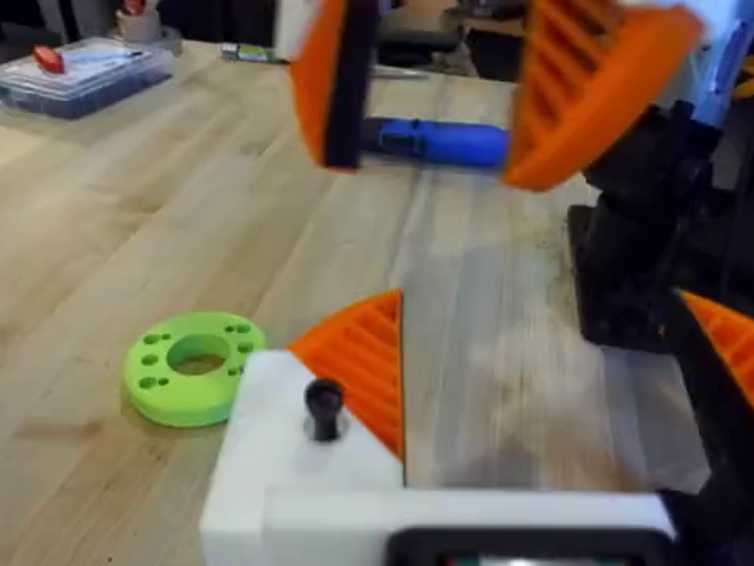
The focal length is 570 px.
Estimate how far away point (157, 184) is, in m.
0.567
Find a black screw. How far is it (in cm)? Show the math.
Pixel: (325, 395)
Endpoints: (324, 379), (324, 442)
Size in the image = 442 − 379 = 63 px
Actual size ≈ 1.5 cm
Distance = focal length × actual size ÷ size in the image = 570 × 1.5 ÷ 63 = 13.6 cm
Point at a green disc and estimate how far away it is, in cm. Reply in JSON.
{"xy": [186, 360], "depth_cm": 38.0}
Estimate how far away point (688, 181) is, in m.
0.404
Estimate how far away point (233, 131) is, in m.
0.679
